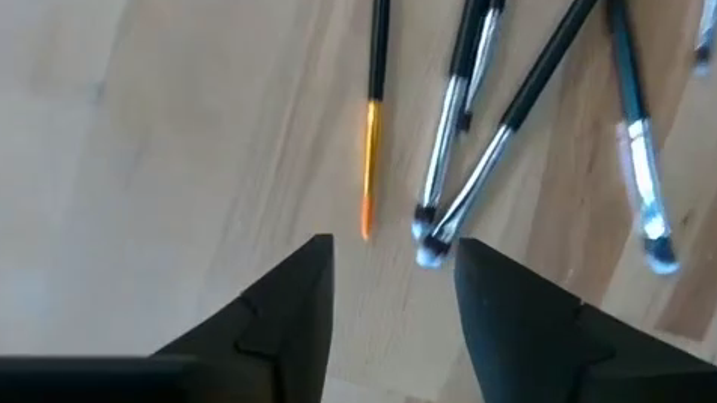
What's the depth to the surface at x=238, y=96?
roughly 145 mm
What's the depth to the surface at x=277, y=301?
roughly 74 mm
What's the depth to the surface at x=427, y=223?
roughly 156 mm
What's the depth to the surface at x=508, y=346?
roughly 80 mm
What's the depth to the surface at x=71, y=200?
roughly 144 mm
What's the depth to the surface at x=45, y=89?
roughly 138 mm
